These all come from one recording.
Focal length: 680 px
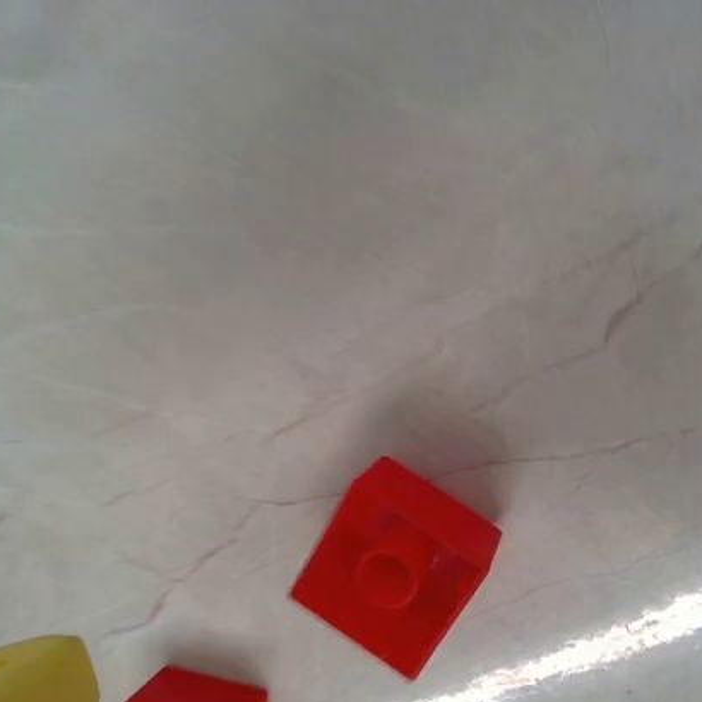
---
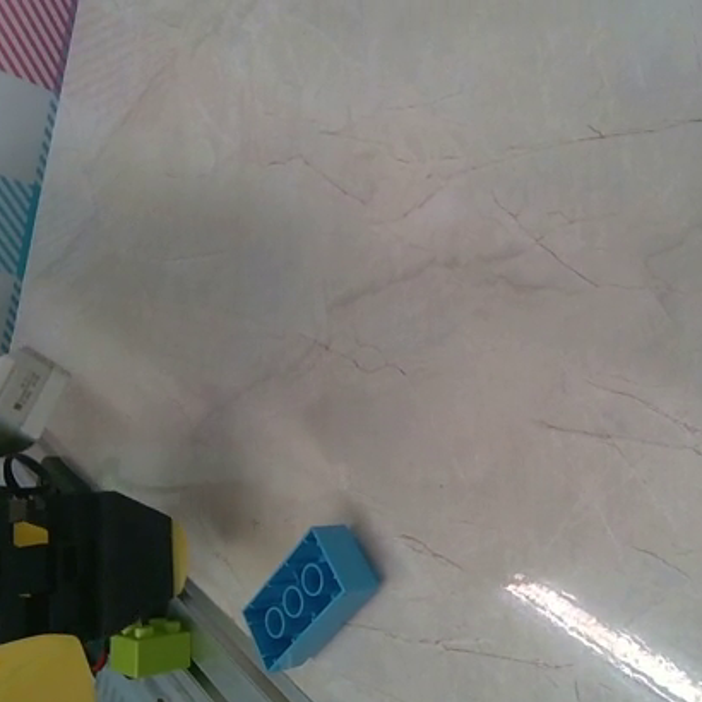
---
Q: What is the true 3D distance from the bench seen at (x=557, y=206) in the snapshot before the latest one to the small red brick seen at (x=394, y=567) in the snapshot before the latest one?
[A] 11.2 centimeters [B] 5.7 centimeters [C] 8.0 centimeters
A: [C] 8.0 centimeters
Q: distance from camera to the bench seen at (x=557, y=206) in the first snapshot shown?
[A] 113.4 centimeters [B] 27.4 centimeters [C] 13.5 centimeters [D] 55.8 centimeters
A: [C] 13.5 centimeters
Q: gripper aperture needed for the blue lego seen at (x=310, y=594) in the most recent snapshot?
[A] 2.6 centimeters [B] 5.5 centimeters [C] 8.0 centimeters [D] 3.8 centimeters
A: [D] 3.8 centimeters
